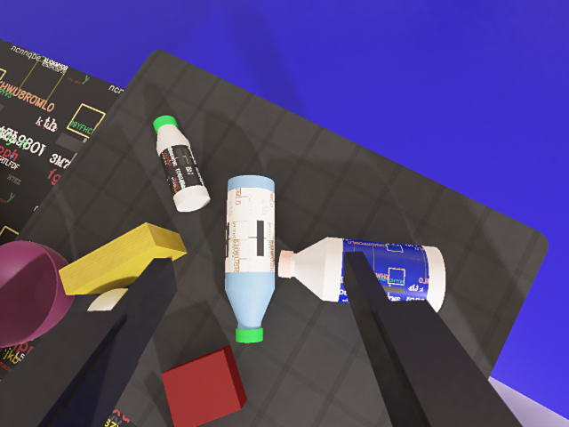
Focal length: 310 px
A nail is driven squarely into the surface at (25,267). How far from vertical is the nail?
54 deg
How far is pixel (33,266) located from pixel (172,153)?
241 mm
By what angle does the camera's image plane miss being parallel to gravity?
76 deg
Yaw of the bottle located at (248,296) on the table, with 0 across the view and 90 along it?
89 deg
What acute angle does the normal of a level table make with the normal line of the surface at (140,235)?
0 deg
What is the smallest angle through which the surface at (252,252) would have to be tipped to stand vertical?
73 deg
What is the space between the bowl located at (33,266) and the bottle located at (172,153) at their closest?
146 mm
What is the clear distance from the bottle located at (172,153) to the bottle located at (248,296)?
28 mm
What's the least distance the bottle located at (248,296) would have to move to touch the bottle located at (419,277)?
6 mm
